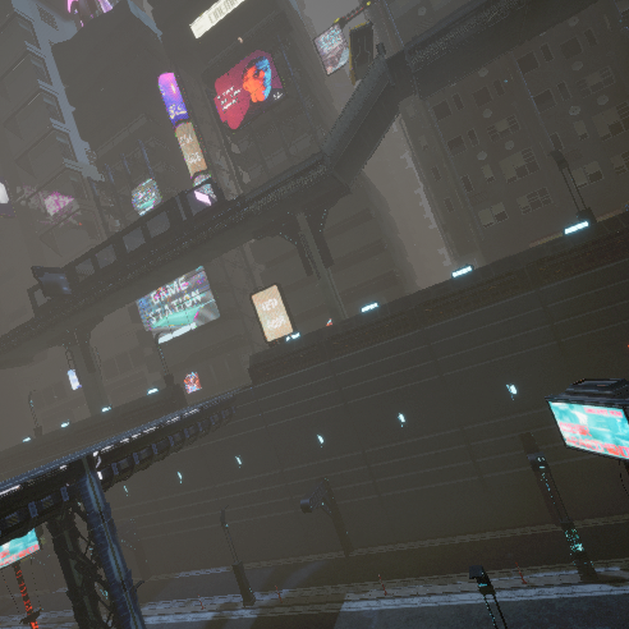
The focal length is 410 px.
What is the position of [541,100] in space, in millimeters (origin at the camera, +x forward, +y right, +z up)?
(30905, 15770, 14978)

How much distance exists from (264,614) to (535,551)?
14.6 meters

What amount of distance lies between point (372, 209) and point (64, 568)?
34.1 metres

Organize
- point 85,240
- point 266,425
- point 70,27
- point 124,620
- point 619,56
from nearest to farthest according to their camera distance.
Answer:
point 124,620 → point 266,425 → point 619,56 → point 85,240 → point 70,27

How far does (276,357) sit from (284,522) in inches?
448

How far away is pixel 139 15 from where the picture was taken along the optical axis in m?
44.6

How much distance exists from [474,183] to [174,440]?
1098 inches

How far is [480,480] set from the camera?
931 inches

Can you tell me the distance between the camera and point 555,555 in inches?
789

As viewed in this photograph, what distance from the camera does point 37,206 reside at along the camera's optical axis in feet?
184

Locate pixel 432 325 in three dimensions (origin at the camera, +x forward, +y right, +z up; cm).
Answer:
(2418, 667, -68)

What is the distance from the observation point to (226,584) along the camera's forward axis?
87.6 feet

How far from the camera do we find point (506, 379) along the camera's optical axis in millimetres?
23184

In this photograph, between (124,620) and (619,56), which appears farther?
(619,56)

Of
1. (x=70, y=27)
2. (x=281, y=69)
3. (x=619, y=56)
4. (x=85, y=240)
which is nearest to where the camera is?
(x=619, y=56)

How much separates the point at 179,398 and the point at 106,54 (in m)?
39.5

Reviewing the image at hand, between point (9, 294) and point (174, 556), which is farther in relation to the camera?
point (9, 294)

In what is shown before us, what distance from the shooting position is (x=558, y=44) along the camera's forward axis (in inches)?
1196

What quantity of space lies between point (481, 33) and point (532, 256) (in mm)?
12722

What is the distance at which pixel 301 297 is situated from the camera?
125 feet

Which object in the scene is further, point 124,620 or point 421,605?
point 421,605

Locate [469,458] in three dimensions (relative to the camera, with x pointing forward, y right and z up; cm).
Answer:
(2374, 866, -817)

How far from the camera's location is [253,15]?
1558 inches
